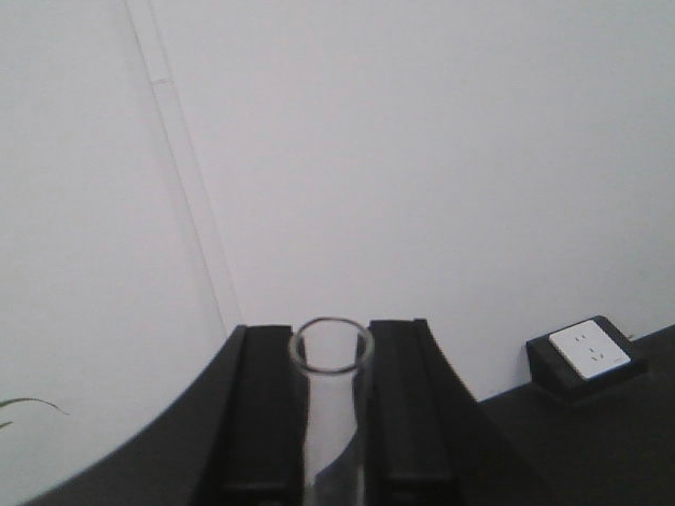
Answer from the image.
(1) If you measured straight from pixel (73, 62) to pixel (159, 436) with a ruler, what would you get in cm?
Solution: 68.1 centimeters
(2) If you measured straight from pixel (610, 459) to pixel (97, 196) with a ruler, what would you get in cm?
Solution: 71.8 centimeters
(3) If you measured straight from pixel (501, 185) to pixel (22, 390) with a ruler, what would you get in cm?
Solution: 72.5 centimeters
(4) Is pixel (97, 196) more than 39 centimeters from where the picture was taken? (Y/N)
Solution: Y
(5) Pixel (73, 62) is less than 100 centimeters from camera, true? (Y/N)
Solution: Y
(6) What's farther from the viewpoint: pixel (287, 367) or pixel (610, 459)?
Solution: pixel (610, 459)
